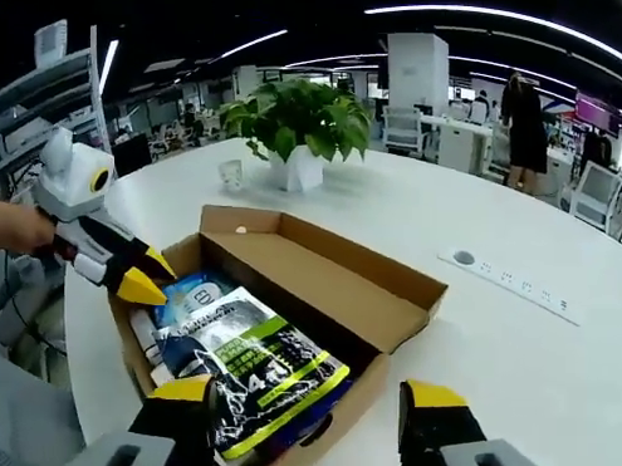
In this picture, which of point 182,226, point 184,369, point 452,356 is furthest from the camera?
point 182,226

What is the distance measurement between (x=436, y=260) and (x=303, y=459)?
374 millimetres

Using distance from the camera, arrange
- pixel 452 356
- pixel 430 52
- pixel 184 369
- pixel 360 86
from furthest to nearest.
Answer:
pixel 360 86
pixel 430 52
pixel 452 356
pixel 184 369

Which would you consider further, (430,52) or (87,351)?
(430,52)

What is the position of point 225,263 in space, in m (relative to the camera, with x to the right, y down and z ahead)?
(-0.106, 0.036, 0.317)

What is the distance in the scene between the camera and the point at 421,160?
3.10 metres

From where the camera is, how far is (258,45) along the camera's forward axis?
16.332 ft

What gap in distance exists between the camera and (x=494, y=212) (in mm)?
573

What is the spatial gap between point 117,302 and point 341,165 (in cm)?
81.5

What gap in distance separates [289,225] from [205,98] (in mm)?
6932

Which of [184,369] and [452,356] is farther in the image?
[452,356]

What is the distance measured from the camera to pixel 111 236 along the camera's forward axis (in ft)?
0.74

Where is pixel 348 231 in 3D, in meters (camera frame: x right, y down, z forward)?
(0.072, -0.003, 0.509)

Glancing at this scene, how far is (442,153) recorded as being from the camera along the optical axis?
107.37 inches

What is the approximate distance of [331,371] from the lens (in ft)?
0.62

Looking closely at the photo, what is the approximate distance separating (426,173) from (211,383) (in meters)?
0.90

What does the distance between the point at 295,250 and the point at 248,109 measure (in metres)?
0.42

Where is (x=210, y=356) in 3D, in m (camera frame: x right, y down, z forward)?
(-0.087, 0.105, 0.199)

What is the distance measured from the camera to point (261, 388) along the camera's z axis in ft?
0.57

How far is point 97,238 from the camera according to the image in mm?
209

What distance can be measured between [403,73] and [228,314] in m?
5.72

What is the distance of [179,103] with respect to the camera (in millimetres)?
5492

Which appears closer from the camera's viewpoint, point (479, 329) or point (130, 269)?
point (130, 269)
